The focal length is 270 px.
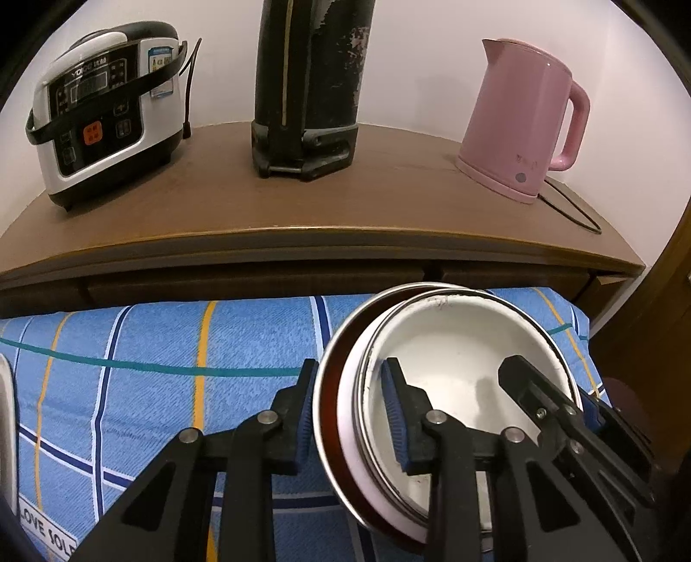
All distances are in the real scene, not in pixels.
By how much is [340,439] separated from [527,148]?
37.8cm

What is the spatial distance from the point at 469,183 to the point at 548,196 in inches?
9.32

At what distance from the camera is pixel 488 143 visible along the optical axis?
10.77 inches

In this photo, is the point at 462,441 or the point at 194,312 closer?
the point at 462,441

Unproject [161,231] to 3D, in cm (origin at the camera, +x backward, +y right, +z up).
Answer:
(-15.6, -13.6, 4.8)

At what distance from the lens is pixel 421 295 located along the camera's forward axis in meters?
0.113

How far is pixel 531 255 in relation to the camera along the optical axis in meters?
0.233

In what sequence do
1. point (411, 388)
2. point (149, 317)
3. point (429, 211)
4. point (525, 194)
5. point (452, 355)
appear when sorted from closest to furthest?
1. point (411, 388)
2. point (452, 355)
3. point (149, 317)
4. point (429, 211)
5. point (525, 194)

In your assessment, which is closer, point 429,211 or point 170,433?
point 170,433

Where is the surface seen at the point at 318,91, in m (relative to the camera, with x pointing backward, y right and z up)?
(-0.172, -0.025, 0.171)

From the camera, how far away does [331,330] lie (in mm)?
176

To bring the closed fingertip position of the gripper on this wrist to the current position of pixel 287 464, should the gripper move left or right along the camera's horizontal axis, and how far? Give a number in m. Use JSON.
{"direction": "left", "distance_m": 0.017}

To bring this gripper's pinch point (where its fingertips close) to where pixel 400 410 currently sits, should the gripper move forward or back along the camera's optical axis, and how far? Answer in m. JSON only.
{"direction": "back", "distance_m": 0.049}

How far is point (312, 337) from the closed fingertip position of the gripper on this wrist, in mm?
47

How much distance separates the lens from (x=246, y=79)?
0.343 metres

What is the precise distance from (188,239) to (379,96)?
18.60 inches

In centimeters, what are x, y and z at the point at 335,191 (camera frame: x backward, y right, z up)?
(-21.6, -1.1, 9.1)

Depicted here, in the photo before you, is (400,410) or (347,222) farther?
(347,222)

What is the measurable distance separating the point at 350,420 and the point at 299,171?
0.211 m

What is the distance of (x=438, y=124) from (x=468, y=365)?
21.69 inches

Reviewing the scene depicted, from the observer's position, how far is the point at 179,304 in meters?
0.174

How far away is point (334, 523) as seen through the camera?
0.321 ft

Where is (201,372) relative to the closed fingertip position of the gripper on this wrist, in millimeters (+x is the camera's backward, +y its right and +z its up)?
(-9, -89, -11)

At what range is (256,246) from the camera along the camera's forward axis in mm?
175

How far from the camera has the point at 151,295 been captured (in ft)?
0.594

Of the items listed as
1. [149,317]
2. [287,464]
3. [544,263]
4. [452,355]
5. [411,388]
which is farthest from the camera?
[544,263]

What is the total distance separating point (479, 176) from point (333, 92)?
22.7 cm
